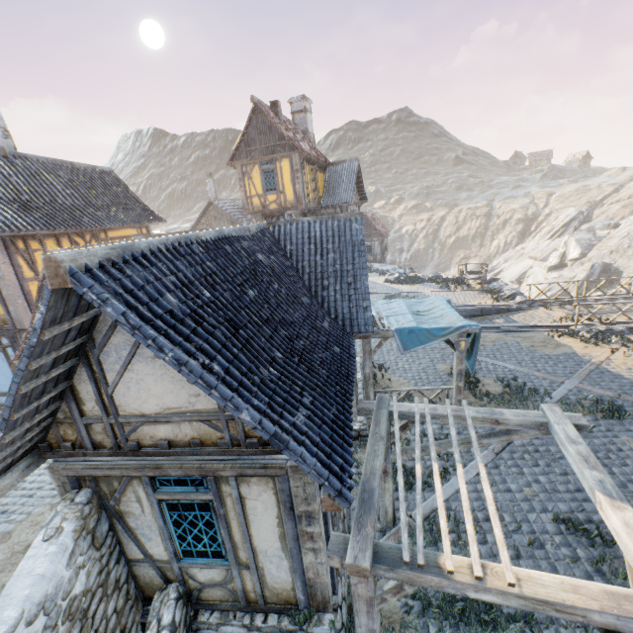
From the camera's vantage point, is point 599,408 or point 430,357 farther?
point 430,357

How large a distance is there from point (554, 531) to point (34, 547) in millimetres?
8798

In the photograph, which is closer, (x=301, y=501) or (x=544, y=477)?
(x=301, y=501)

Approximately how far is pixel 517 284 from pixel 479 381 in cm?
4053

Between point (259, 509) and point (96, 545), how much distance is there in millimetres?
2392

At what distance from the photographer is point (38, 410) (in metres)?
4.16

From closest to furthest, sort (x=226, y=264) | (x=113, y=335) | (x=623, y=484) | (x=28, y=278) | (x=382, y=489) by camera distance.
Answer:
(x=113, y=335) → (x=226, y=264) → (x=382, y=489) → (x=623, y=484) → (x=28, y=278)

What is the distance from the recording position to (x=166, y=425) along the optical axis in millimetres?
4535

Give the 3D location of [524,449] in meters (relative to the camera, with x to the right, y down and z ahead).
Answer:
(5.59, 3.57, 8.49)

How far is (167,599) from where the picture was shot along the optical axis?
16.5 ft

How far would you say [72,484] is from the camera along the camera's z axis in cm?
475

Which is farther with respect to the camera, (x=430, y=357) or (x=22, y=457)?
(x=430, y=357)

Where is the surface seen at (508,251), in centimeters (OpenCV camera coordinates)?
(3377, -1137, 5556)

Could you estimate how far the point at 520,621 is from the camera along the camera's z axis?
4.97m

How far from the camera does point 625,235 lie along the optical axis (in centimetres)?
3431

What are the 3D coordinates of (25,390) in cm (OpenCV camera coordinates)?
(-330, 83, 358)

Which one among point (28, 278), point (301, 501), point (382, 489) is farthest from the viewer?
point (28, 278)

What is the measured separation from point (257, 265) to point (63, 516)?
518cm

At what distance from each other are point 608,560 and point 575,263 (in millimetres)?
42744

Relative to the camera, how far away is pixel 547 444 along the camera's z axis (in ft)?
28.1

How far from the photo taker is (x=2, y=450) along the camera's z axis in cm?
397

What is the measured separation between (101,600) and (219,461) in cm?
260

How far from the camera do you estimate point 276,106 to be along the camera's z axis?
62.6ft
